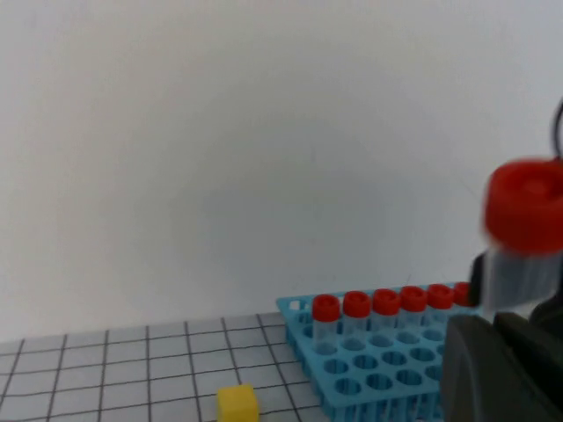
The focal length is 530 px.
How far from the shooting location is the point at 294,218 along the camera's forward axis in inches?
27.86

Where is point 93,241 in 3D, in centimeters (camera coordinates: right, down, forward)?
(-22.9, 3.0, 65.3)

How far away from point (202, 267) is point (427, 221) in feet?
1.058

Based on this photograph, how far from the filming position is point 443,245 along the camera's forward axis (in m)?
0.784

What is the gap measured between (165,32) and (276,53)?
126mm

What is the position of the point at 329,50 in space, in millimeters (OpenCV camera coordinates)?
(56, -198, 638)

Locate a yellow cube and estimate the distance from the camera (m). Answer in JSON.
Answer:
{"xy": [238, 404], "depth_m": 0.515}

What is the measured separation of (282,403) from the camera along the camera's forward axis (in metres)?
0.577

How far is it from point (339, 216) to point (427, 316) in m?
0.184

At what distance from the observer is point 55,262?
65.1 centimetres

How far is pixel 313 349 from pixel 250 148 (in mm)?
253

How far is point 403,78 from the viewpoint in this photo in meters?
0.674

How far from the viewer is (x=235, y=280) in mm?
722

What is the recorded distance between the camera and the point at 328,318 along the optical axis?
562 mm

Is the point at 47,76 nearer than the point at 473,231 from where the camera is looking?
Yes

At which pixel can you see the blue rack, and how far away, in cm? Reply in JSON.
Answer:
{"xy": [396, 365], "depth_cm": 57.7}

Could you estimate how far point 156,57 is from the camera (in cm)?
59.5
